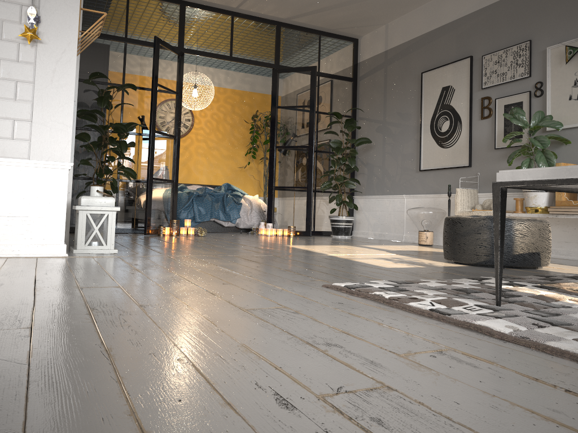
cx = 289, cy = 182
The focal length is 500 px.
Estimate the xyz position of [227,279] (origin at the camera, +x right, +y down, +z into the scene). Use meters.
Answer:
(-0.29, 0.46, 2.39)

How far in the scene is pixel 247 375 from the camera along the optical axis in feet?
3.31

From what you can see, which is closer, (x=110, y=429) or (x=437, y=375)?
(x=110, y=429)

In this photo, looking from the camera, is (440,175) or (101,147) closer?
(101,147)

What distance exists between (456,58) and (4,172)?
475 cm

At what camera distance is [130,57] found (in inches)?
240

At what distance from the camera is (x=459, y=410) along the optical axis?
0.87 metres

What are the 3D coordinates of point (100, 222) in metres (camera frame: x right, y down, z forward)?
(-1.31, 0.28, 3.46)

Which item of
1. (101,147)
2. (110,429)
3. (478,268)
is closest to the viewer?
(110,429)

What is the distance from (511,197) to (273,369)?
14.8 ft

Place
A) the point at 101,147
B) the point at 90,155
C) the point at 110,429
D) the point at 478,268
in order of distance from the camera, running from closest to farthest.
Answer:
the point at 110,429 < the point at 478,268 < the point at 101,147 < the point at 90,155

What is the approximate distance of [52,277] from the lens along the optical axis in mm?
2257

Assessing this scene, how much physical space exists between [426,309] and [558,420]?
0.86 meters

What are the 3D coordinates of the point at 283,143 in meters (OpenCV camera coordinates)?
(-0.08, -0.53, 6.85)

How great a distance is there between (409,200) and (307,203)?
133 centimetres

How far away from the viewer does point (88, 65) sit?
19.3 feet

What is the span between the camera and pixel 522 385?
3.29ft

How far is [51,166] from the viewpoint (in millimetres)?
3141

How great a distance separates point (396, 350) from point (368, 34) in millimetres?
6735

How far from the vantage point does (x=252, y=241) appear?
5.42 metres

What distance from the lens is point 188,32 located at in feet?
21.1

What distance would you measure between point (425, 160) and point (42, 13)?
174 inches

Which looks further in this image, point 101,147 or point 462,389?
point 101,147
